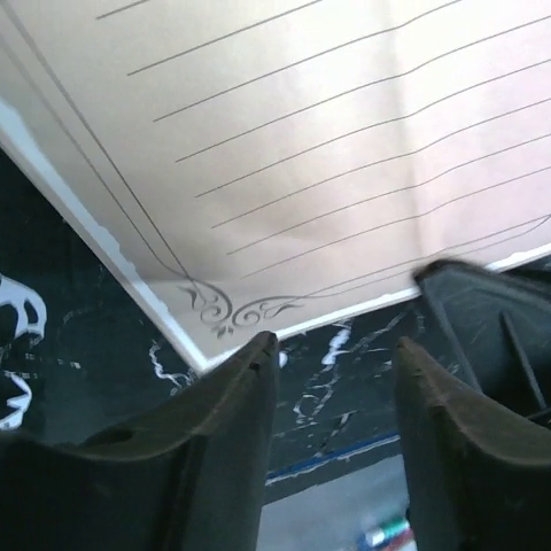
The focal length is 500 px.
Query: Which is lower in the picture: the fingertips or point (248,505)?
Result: point (248,505)
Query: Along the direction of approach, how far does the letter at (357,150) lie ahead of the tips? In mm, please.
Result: 49
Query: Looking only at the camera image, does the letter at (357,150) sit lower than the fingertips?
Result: no
